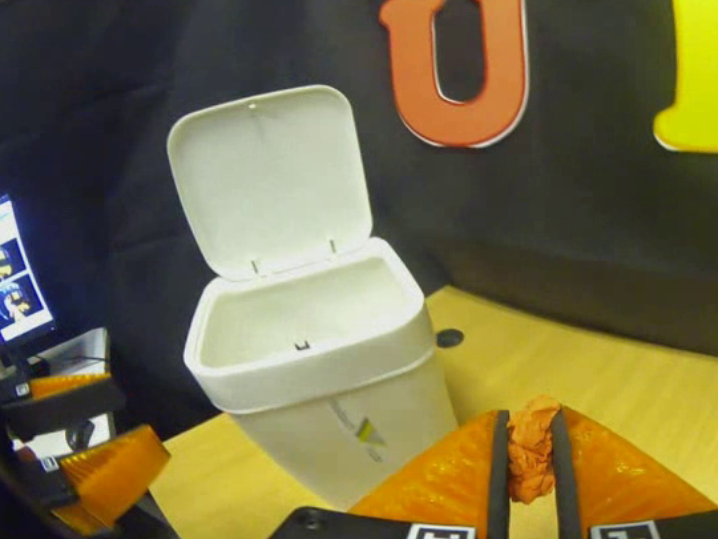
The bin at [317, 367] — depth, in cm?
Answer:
28.1cm
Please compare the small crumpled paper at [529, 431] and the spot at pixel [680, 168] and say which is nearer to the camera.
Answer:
the small crumpled paper at [529, 431]
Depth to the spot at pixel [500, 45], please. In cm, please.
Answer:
46.1cm
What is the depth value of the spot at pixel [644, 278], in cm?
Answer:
44.7cm
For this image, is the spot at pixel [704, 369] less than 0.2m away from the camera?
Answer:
no
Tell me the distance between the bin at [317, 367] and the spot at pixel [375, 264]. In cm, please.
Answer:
17.4cm
